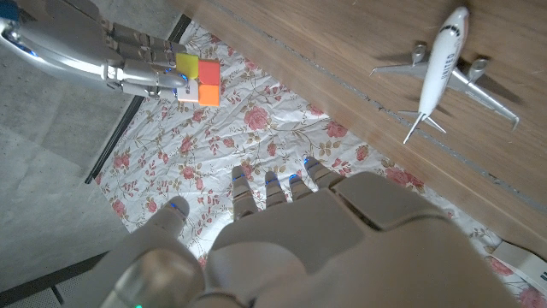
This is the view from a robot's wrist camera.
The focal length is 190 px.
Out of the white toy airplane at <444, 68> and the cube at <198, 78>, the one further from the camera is the cube.
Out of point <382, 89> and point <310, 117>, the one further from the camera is point <310, 117>.
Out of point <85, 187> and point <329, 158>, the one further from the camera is point <85, 187>.
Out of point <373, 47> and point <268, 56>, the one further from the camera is point <268, 56>.
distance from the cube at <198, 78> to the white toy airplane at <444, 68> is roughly 23.5 cm
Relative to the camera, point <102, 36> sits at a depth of 22.6 cm.
